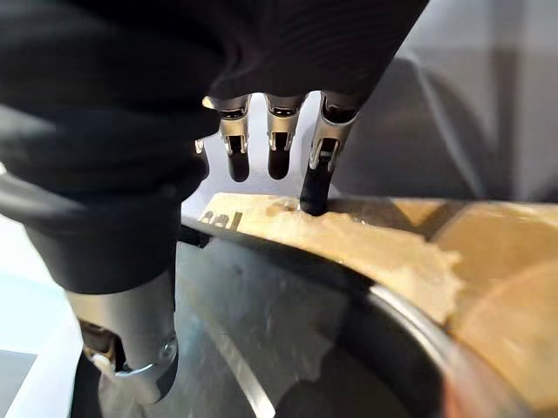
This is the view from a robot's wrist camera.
Operator: Can you tell how far the spot at (448, 195) is from the camera, in millimetres? No need to be exact. Just the number.
Robot: 127
Operator: Find the depth of the spot at (541, 37). Report lengths in millimetres. No need to be exact. Just the number.
Robot: 102
Operator: Estimate how far the spot at (448, 195) lies from the spot at (476, 46) in the physical scene. Report lengths in millimetres. No need to be exact. Just the number.
Robot: 65
Operator: Measure how far the spot at (328, 138) and the spot at (448, 212) are from each other. Report lengths in millimetres. No need to be exact. Just the number.
Robot: 61
Operator: The spot at (328, 138) is how far from the camera, in millimetres? No need to be exact. Just the number.
Robot: 121
Operator: the depth at the spot at (478, 321), in millimetres? No need to be exact. Just the number.
Robot: 96
Operator: Estimate the distance between the camera and the spot at (476, 46). Report lengths in millimetres. No need to be exact. Just the number.
Robot: 119
Operator: what is distance of the spot at (448, 212) to the camera
Report lengths in millimetres. No need to be exact. Just the number.
Robot: 120
